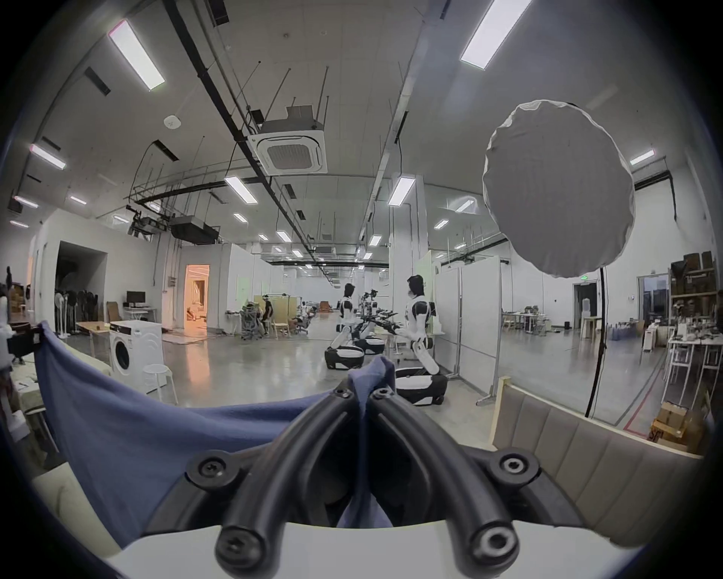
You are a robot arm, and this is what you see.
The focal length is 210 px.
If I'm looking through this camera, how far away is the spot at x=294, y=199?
About 757.5 cm.

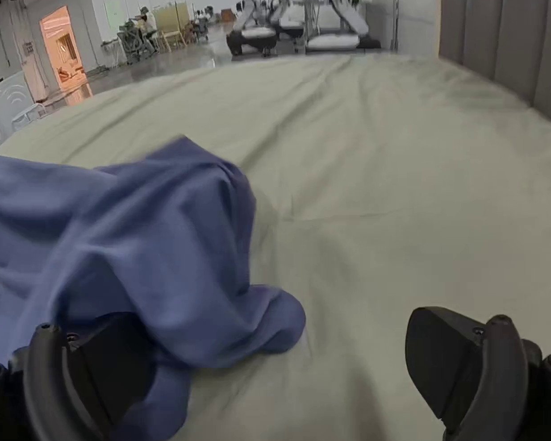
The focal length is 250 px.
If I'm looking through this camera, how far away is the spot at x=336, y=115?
About 34.8 cm.

